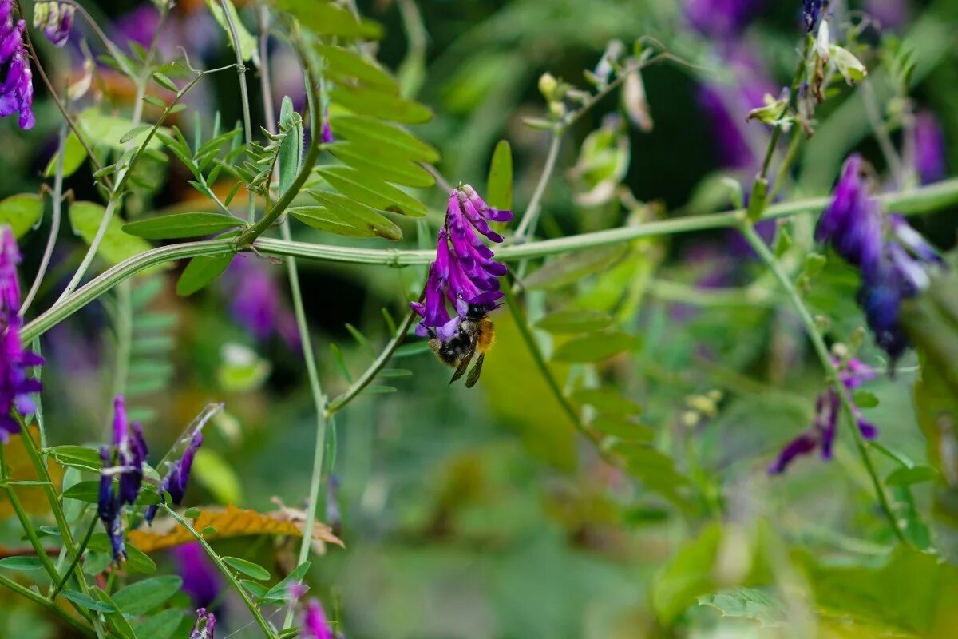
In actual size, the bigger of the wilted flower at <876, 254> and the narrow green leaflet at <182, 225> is the wilted flower.
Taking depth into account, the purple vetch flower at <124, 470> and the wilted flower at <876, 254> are 16.9 cm apart.
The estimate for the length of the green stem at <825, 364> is 7.6 cm.
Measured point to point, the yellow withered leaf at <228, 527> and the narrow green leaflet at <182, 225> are 6.4 cm apart.
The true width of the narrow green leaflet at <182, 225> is 0.4 cm.
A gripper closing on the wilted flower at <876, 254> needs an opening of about 1.6 cm.
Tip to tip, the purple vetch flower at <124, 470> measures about 2.6 cm.
